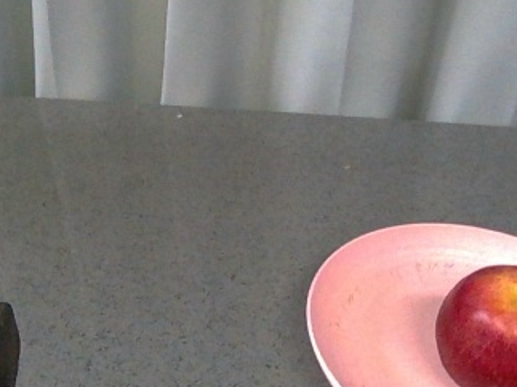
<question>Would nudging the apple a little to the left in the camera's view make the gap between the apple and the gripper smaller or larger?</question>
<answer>smaller</answer>
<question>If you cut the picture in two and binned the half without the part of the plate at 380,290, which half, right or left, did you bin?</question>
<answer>left</answer>
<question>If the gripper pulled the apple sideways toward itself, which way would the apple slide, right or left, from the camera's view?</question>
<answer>left</answer>
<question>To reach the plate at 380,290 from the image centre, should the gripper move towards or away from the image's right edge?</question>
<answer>towards</answer>
